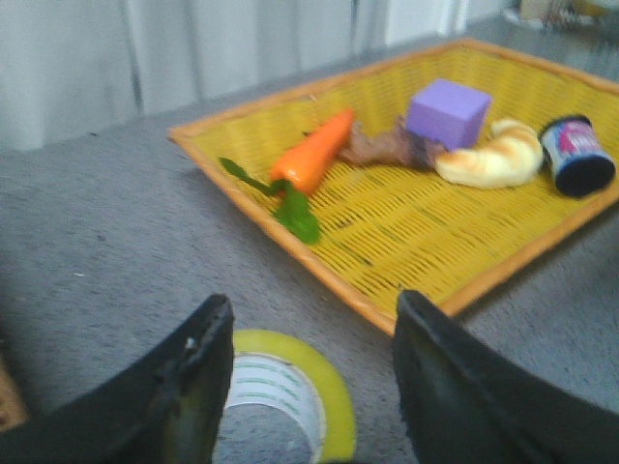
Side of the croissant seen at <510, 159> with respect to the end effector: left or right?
My answer: right.
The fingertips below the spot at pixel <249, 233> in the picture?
Yes.
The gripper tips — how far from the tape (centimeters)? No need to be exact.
16 cm, roughly.
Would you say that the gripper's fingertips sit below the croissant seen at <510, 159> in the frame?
Yes.
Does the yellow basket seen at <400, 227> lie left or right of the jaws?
I'm going with right.
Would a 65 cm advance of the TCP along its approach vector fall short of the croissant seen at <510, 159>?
No
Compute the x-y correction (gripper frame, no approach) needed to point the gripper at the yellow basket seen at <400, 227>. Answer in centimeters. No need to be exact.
You'd move 8 cm right and 8 cm down.
